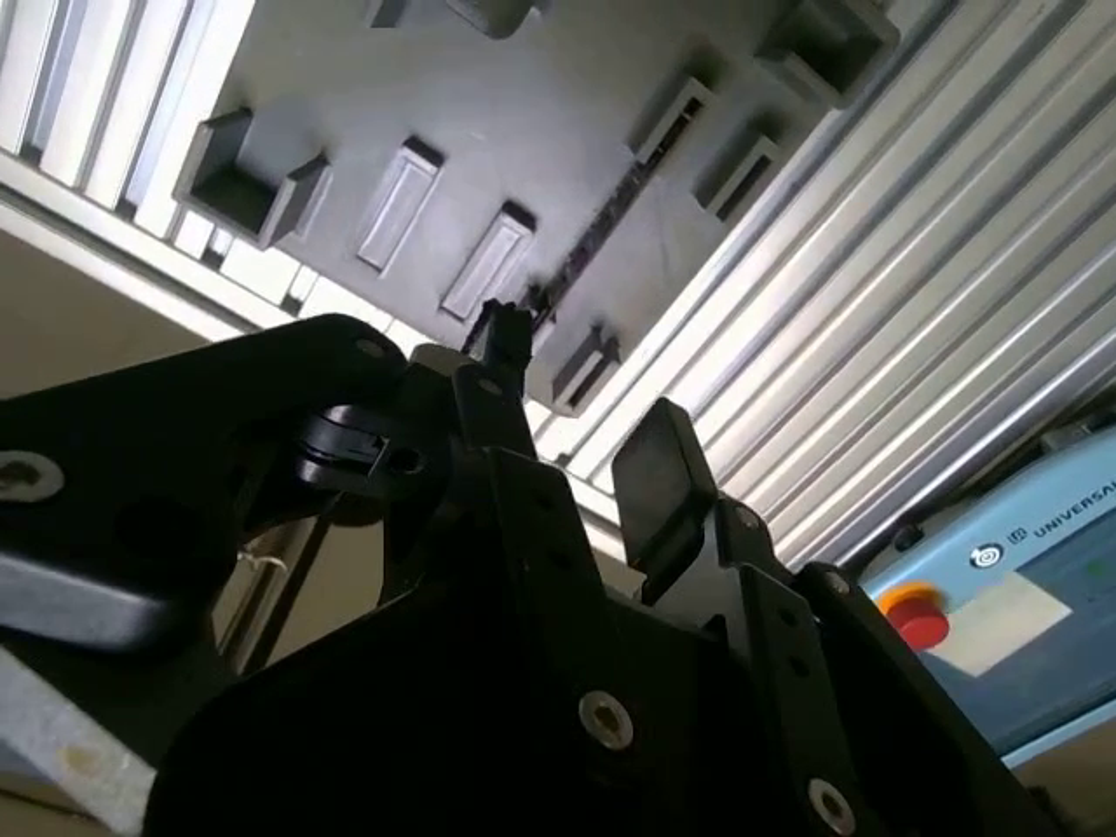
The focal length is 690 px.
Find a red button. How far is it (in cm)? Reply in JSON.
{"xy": [916, 618], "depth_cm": 35.7}
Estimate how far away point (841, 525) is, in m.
0.40
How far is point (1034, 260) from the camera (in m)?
0.32
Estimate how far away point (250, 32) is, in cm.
26.4
